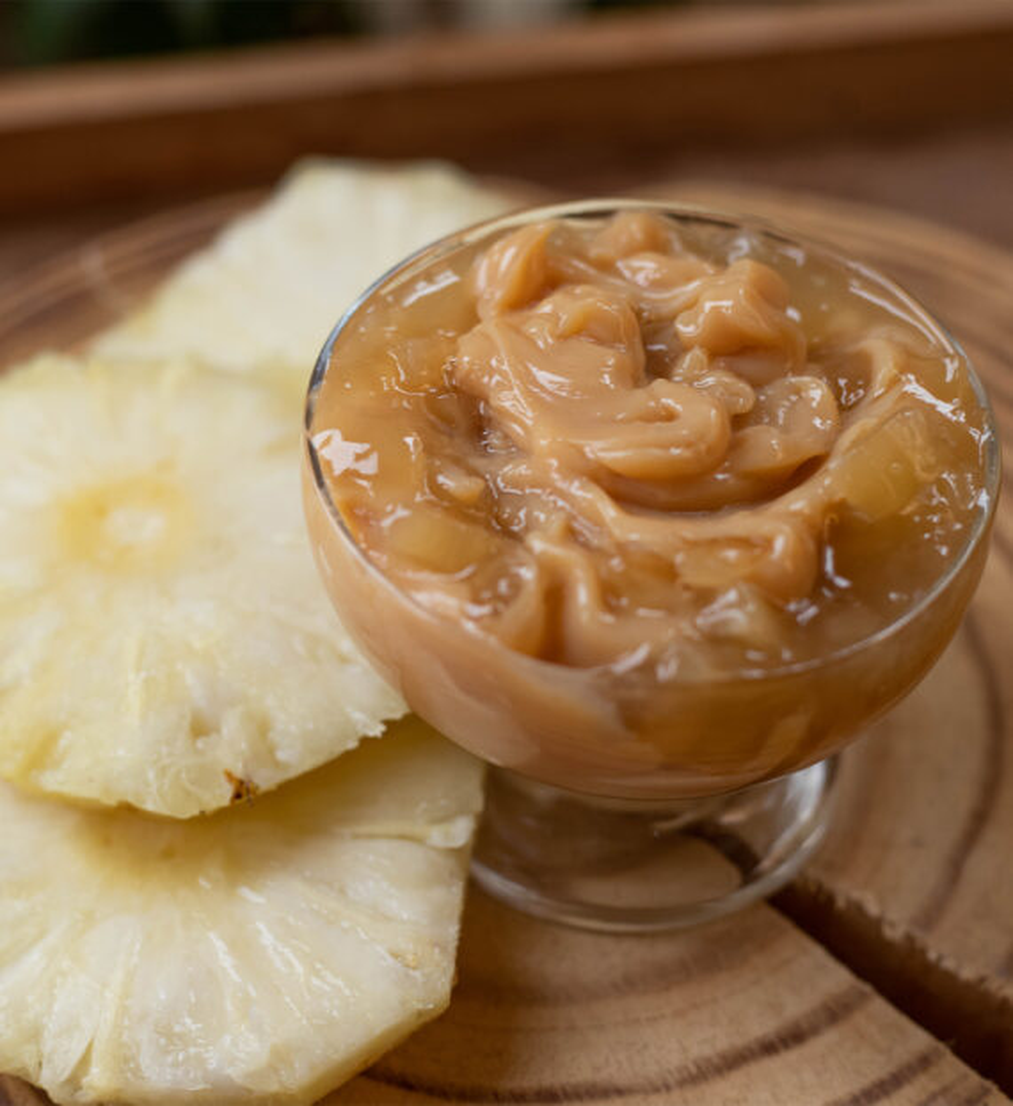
What's the actual width across the glass dessert bowl @ [646, 537]? [centimeters] A rough figure will do. Reply in plain English.
Answer: Close to 10 cm.
Please check if the clear glass bowl @ [683, 740]'s width goes beyond 5 cm. True or false?
Answer: True
Could you check which is nearer to the camera, the glass bowl rim @ [676, 214] or the clear glass bowl @ [683, 740]? Reply in plain English.
Answer: The clear glass bowl, by the look of it.
Tell me the actual length of the glass bowl rim @ [676, 214]. [centimeters] A rough figure will do. Reply in plain English.
Answer: About 10 cm.
Actual length of the glass bowl foot @ [646, 850], please. [centimeters] A rough figure will do. Reply in plain English.
Answer: It's 5 cm long.
